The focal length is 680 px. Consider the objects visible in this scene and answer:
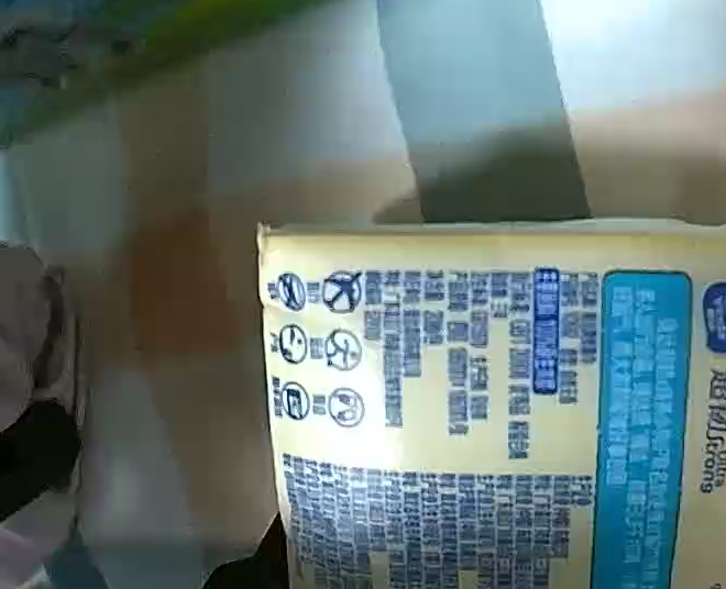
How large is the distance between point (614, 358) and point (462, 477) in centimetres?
2.2

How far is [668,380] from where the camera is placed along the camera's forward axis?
6.9 centimetres

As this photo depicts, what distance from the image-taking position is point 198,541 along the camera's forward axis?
0.15 metres

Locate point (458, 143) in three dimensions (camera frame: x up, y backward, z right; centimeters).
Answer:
(2.6, -11.3, 1.6)

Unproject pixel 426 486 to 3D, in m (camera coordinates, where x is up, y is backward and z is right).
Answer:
(-0.022, -0.077, 0.007)

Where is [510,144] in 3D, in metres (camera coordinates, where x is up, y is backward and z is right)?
(0.025, -0.110, 0.024)

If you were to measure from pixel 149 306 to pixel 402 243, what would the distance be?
0.285 ft

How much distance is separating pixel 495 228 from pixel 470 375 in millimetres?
17

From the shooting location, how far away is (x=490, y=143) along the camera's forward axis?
111 millimetres

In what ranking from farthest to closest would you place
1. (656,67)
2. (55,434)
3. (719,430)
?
1. (55,434)
2. (656,67)
3. (719,430)

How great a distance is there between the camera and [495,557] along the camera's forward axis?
76 millimetres

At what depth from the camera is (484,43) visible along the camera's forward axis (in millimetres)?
109

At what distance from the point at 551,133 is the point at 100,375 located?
0.11 m

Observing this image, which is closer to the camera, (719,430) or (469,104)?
(719,430)

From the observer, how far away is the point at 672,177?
0.10 metres

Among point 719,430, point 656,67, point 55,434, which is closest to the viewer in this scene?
point 719,430

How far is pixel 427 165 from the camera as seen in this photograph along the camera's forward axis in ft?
0.38

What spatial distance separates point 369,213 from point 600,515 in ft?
0.22

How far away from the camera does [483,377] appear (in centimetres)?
7.4

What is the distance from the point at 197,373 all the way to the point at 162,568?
5.4 cm

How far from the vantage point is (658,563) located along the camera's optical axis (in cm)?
7.1

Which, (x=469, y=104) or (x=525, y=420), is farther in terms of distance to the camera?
(x=469, y=104)

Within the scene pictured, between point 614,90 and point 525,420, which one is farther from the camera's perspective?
point 614,90
